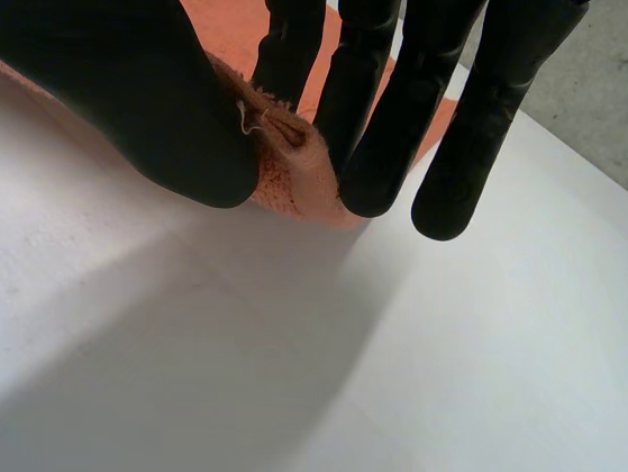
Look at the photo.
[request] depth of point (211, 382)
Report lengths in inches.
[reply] 8.4
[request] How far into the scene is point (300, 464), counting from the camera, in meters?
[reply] 0.209
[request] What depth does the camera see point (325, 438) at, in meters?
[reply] 0.217
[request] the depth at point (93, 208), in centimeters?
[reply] 24.3
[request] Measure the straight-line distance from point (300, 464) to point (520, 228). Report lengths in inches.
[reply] 11.4
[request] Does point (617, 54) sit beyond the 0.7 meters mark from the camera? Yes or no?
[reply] No
